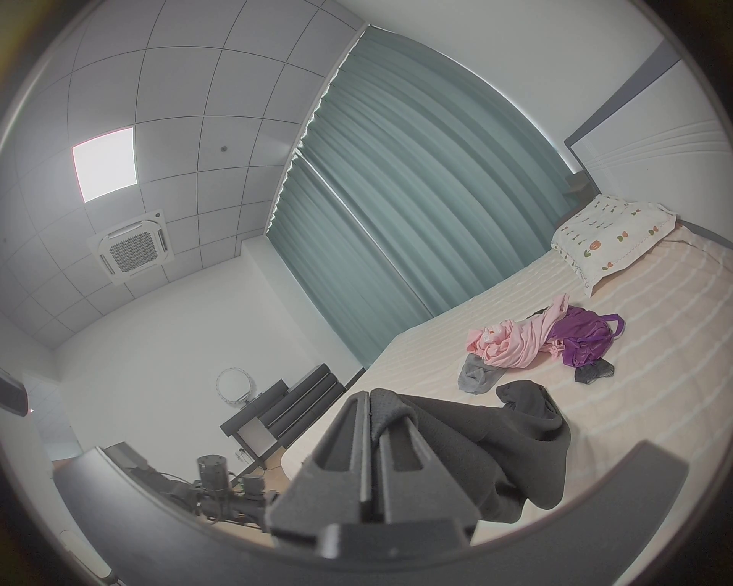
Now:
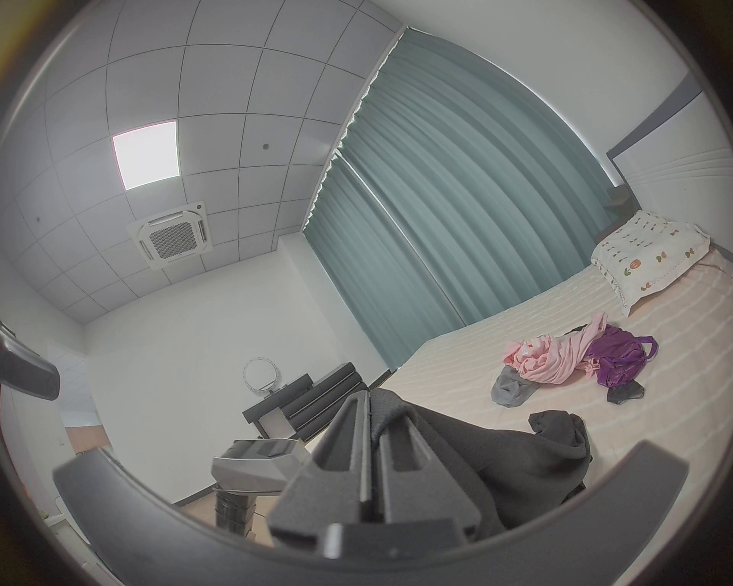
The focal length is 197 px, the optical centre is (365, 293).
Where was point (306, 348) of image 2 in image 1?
[278, 354]
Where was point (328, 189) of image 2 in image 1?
[289, 189]
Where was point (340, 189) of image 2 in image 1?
[302, 190]
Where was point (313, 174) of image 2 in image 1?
[273, 175]
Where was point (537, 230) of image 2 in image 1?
[496, 220]
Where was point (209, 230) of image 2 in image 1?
[169, 239]
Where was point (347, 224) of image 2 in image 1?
[310, 225]
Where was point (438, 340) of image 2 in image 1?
[407, 334]
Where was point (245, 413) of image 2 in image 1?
[223, 427]
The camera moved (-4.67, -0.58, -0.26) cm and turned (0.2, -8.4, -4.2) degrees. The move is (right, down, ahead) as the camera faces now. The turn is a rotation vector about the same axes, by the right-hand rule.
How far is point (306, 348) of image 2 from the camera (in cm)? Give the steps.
In image 1: (278, 354)
Lens distortion: small
Without the rotation = (278, 354) rotated by (-0.2, 8.4, 4.2) degrees = (307, 346)
Disparity in y = 346 - 348 = -2 px, too small to triangulate
Depth by eye ≈ 296.6 cm
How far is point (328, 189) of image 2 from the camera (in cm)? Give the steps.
In image 1: (289, 189)
Lens distortion: too large to triangulate
Depth by eye ≈ 256.5 cm
